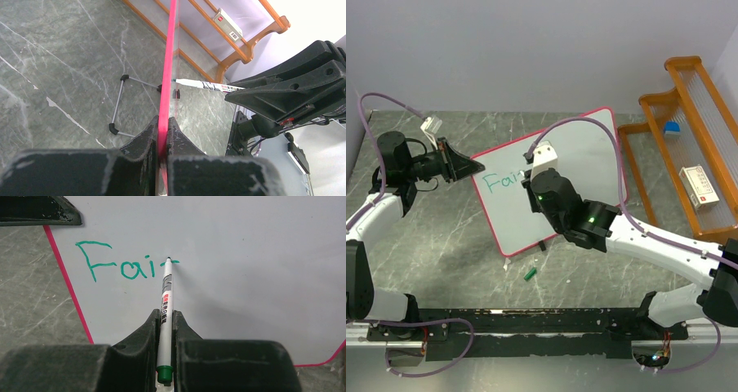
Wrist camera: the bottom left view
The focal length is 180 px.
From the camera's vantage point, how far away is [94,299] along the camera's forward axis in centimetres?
22.8

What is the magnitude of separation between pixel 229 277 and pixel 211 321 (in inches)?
2.89

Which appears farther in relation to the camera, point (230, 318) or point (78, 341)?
point (78, 341)

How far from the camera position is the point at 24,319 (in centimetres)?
36.5

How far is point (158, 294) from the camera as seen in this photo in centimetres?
22.8

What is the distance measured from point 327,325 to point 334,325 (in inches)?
0.44

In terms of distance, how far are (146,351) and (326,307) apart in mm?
287

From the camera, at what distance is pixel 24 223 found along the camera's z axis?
162 millimetres

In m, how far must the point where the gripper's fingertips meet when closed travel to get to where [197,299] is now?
0.092

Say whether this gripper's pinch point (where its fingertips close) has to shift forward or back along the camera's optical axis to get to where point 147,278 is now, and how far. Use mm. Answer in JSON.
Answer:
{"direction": "forward", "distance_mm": 66}

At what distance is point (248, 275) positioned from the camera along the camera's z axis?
8.54 inches

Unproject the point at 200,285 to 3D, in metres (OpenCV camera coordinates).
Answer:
(0.030, -0.010, 0.222)

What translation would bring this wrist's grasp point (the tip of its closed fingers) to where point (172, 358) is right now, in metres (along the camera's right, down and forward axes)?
(0.004, 0.019, -0.047)

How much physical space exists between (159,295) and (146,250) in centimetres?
6.0

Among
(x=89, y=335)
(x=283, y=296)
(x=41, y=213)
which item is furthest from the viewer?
(x=89, y=335)

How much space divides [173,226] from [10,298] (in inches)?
16.28

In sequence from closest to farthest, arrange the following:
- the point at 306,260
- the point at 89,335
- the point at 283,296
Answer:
1. the point at 306,260
2. the point at 283,296
3. the point at 89,335

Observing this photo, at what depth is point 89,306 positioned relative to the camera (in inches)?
9.21

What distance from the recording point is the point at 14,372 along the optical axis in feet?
0.101

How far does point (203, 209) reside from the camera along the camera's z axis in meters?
0.174

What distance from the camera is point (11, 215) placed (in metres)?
0.158

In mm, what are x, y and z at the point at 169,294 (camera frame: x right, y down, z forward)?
(-6, 1, 147)

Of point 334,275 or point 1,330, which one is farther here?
point 1,330

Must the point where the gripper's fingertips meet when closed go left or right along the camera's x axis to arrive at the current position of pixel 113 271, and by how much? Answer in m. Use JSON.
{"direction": "left", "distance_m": 0.068}

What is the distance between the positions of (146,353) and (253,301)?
20.4 cm

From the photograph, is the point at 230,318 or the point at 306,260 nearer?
the point at 306,260

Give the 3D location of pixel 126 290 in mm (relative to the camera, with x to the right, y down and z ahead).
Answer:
(-62, -3, 223)
